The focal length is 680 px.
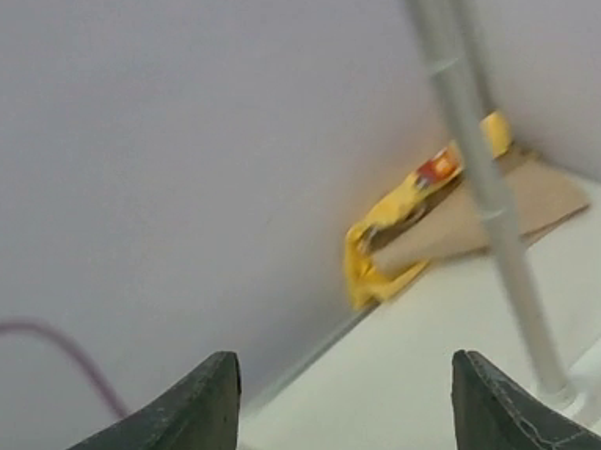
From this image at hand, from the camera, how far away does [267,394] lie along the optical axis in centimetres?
81.0

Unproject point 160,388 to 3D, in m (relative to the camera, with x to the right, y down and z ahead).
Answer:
(-0.163, 0.193, 0.799)

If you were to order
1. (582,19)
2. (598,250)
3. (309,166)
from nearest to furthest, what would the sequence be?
(582,19)
(598,250)
(309,166)

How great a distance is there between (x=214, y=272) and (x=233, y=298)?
0.146 feet

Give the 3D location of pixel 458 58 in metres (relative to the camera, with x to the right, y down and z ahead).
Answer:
(0.093, -0.097, 0.400)

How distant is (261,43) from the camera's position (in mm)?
727

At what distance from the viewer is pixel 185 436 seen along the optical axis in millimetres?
100

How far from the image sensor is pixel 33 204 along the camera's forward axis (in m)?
0.663

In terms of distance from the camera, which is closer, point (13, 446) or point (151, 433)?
point (151, 433)

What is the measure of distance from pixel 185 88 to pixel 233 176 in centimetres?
10.8

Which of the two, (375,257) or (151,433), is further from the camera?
(375,257)

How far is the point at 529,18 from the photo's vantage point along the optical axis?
0.742m

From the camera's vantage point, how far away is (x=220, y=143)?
2.427 ft

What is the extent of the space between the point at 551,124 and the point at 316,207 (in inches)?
11.98

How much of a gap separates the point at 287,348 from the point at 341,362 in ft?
0.388

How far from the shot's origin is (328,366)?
781 millimetres

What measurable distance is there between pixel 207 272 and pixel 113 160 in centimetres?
16.9

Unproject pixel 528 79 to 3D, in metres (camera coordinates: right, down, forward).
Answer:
(0.272, -0.173, 0.806)

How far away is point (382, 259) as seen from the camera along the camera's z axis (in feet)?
2.667

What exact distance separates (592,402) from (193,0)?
529mm

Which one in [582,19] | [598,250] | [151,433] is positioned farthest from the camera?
[598,250]

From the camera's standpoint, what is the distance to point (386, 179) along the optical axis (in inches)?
34.21

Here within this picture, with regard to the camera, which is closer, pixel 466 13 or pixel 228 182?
pixel 228 182
